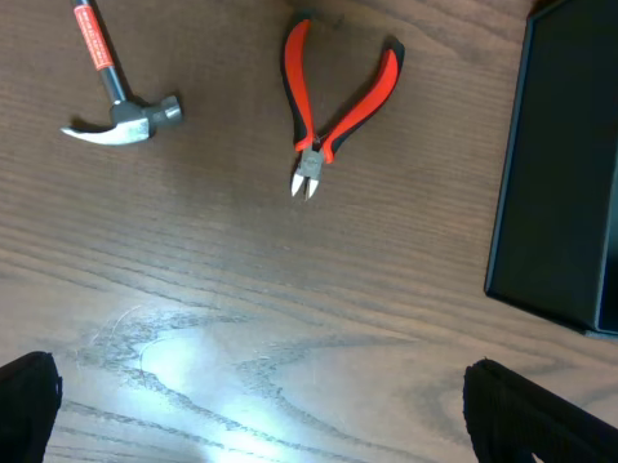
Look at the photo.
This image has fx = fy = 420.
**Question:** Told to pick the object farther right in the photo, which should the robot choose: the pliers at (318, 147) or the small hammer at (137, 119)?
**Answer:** The pliers.

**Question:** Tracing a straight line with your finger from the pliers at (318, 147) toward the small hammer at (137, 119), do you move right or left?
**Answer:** Left.

